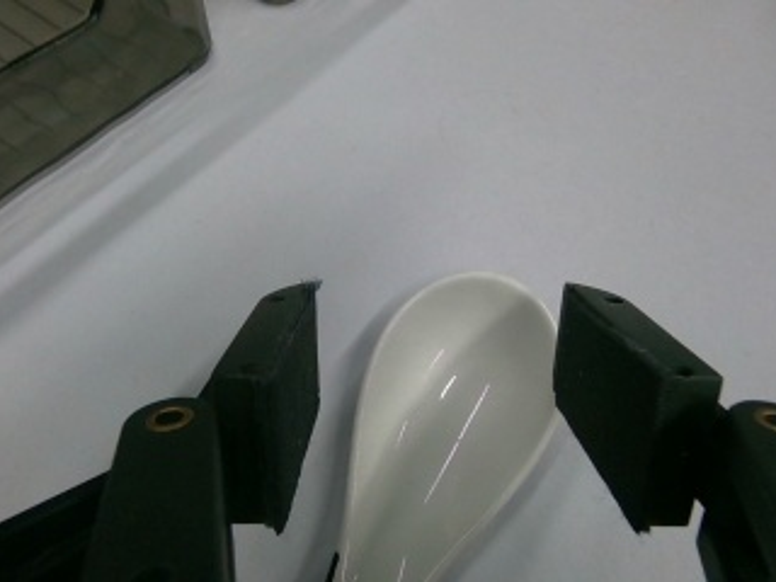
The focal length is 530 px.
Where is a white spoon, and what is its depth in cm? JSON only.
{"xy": [449, 411], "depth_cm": 11.6}
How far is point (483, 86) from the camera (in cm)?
18.5
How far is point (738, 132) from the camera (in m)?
0.19
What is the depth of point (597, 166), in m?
0.17
